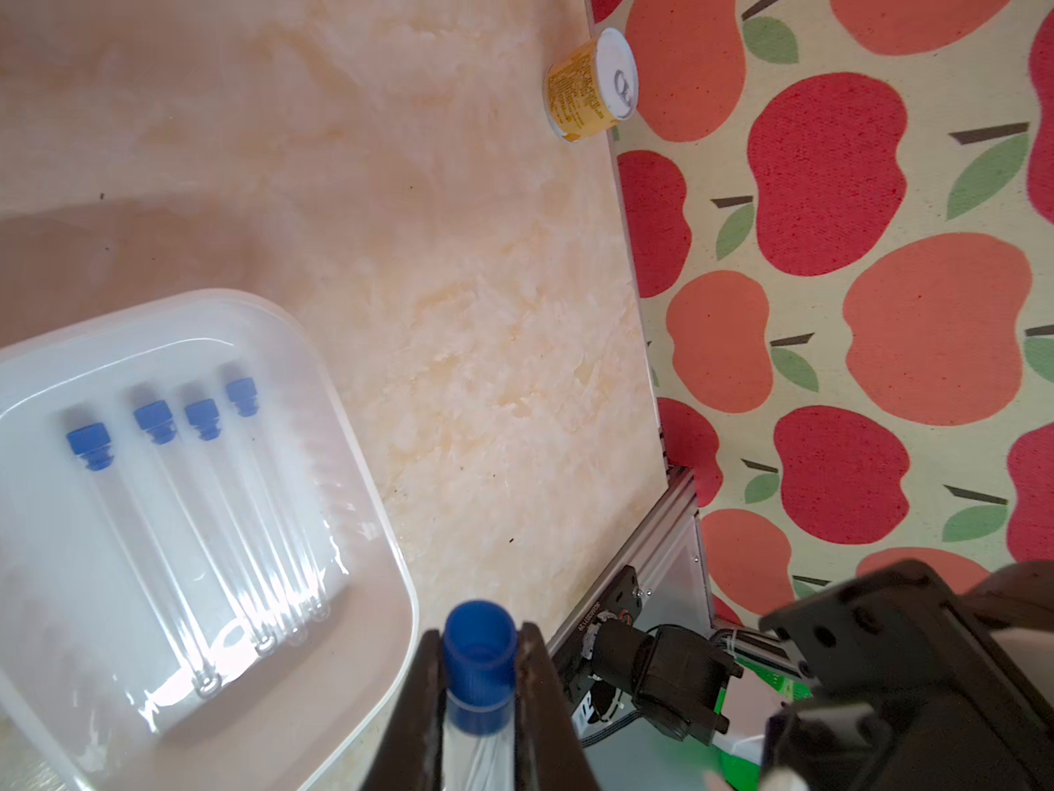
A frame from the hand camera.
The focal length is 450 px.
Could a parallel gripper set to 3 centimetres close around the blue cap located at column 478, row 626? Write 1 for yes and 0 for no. 1
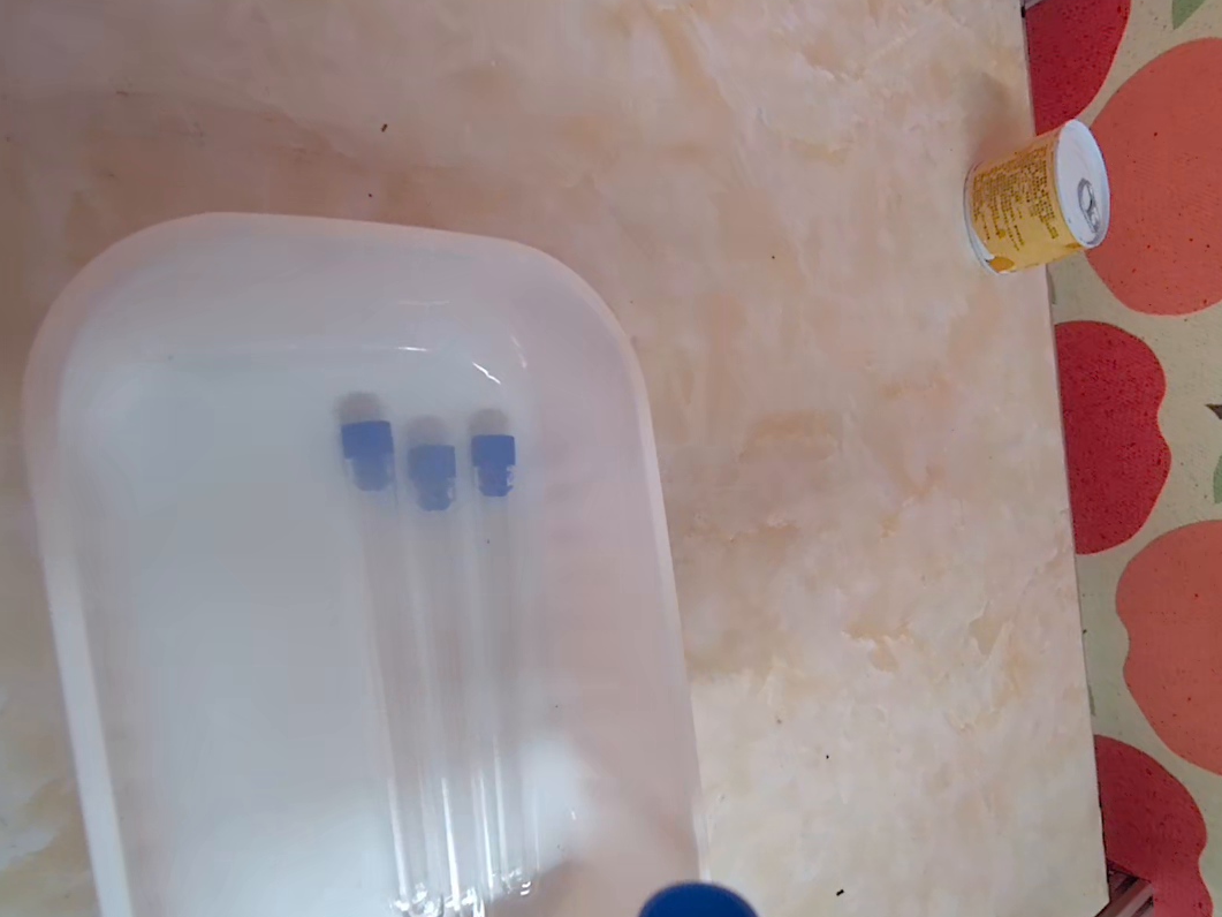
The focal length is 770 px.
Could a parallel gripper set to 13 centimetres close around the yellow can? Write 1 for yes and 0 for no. 1
